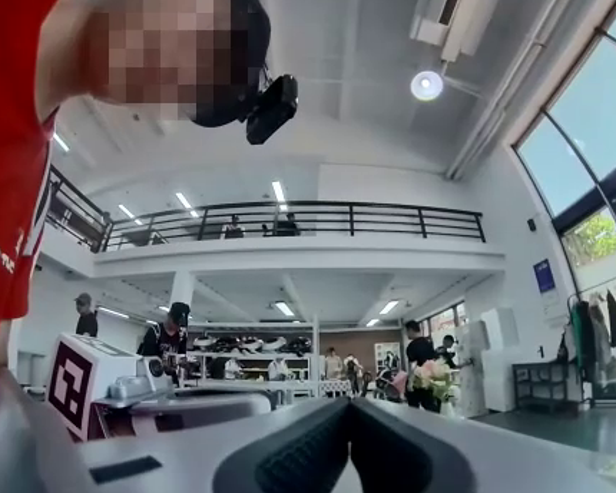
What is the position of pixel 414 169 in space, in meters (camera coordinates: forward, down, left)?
(4.427, -1.793, -2.277)

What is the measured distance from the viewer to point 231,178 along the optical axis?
5827 millimetres

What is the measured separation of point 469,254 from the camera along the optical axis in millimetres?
3034

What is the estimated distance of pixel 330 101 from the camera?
180.90 inches

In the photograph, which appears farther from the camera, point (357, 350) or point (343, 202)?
point (357, 350)

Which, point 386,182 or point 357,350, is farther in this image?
point 357,350

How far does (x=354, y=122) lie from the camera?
188.87 inches

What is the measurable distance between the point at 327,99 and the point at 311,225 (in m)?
3.002

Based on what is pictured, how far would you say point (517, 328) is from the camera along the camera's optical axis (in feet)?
7.578

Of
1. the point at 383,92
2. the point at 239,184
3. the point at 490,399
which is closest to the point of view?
the point at 490,399

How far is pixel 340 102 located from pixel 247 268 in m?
4.028

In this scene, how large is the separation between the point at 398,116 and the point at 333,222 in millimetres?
3056

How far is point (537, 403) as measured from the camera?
137.5cm

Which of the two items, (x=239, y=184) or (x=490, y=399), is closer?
(x=490, y=399)

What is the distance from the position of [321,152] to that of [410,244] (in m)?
2.805

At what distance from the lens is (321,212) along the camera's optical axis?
3.861 meters

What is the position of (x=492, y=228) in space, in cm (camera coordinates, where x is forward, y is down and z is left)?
(325.7, -50.9, -343.8)

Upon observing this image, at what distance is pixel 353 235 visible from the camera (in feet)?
11.642

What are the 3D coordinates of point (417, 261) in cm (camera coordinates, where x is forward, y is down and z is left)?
(306.3, 19.0, -168.0)

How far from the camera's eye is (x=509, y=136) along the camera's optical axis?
2810 millimetres

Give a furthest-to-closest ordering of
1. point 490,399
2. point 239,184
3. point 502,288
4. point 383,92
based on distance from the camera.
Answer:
point 239,184
point 383,92
point 502,288
point 490,399

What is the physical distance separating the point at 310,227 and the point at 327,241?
0.770 metres

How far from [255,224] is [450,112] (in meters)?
4.732
